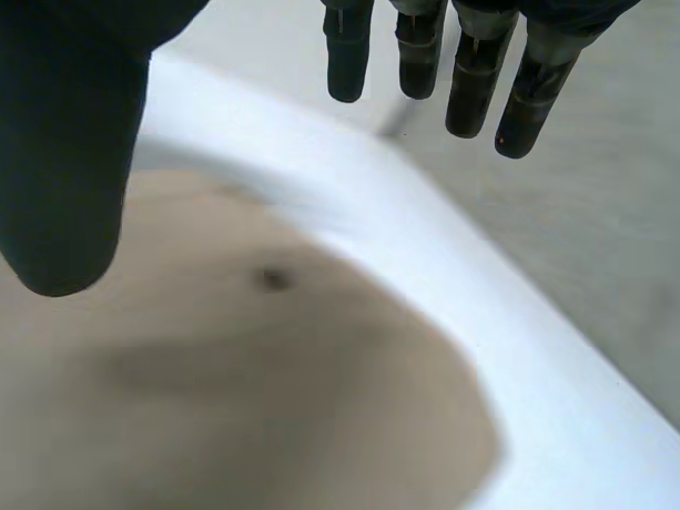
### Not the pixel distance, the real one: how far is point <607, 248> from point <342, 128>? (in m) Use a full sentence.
The direct distance between point <607, 248> and point <342, 128> works out to 0.491 m.

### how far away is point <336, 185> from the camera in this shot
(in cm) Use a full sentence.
Point <336, 185> lies at roughly 63.9 cm from the camera.

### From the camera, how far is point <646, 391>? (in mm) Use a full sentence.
In this image, the depth of point <646, 391> is roughly 571 mm.

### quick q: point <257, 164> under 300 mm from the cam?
no

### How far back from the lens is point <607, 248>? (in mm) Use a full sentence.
The camera is separated from point <607, 248> by 624 mm.

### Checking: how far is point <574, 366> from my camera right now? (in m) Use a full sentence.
Seen from the camera, point <574, 366> lies at a depth of 0.549 m.

